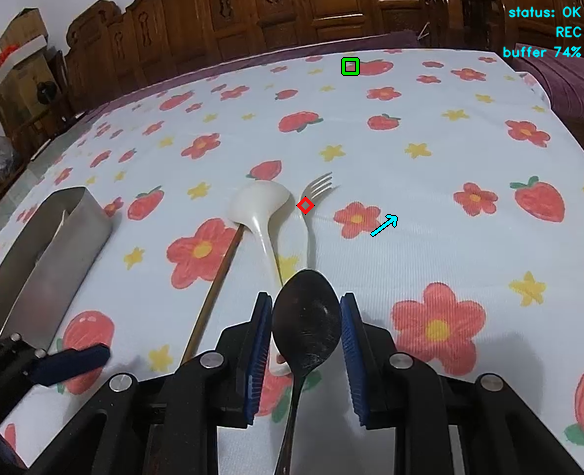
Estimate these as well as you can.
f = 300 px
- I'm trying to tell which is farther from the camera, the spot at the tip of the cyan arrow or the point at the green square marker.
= point at the green square marker
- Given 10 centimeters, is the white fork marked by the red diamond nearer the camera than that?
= nope
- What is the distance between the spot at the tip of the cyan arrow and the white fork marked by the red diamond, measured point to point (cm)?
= 7.2
